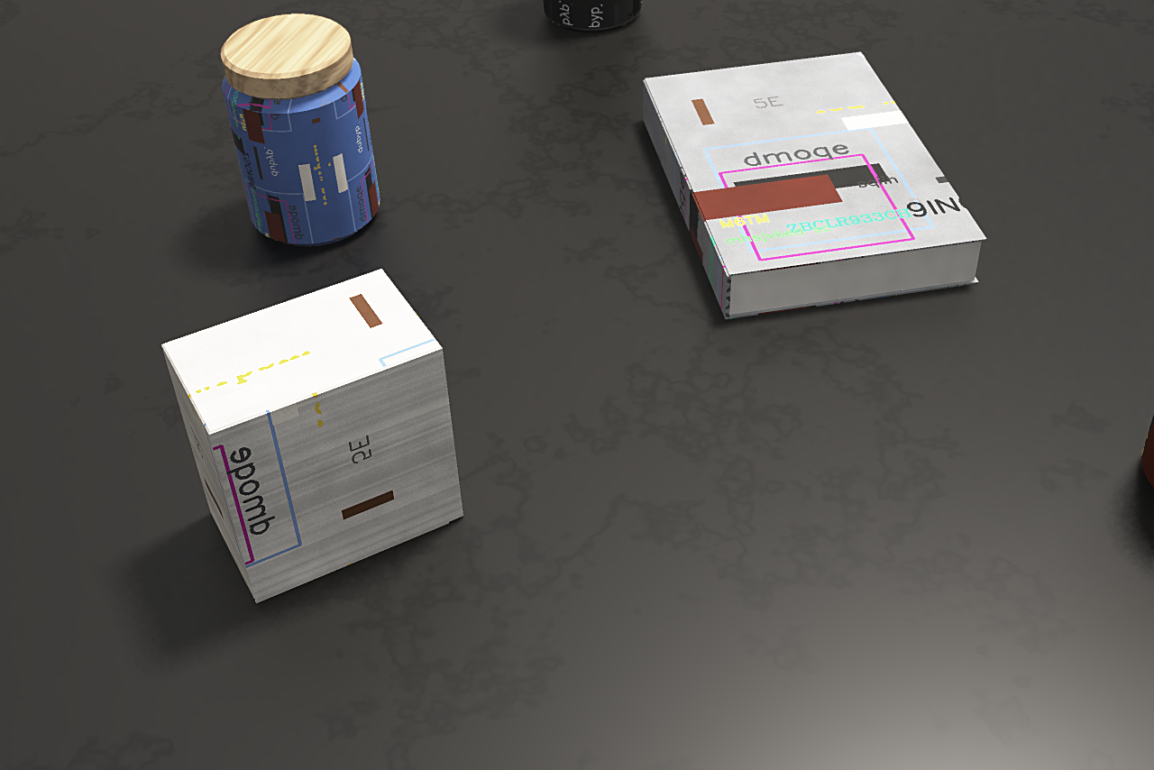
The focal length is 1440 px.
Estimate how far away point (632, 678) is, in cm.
56.5
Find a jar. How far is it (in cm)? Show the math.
Pixel: (300, 129)
Edge pixels: (278, 15), (324, 244)
Span in the image = √((324 − 278)² + (244 − 15)²) = 234 px
Real span ≈ 12.1 cm
Depth = focal length × real span ÷ span in the image = 1440 × 12.1 ÷ 234 = 74.5 cm
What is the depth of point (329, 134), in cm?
74.1
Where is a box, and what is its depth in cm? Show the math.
Pixel: (319, 430)
Edge pixels: (282, 303), (369, 556)
Span in the image = √((369 − 282)² + (556 − 303)²) = 268 px
Real span ≈ 11.3 cm
Depth = focal length × real span ÷ span in the image = 1440 × 11.3 ÷ 268 = 60.7 cm
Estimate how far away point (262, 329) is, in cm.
57.8
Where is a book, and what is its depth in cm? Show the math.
Pixel: (806, 186)
Edge pixels: (676, 200), (935, 163)
Span in the image = √((935 − 676)² + (200 − 163)²) = 262 px
Real span ≈ 14.0 cm
Depth = focal length × real span ÷ span in the image = 1440 × 14.0 ÷ 262 = 76.9 cm
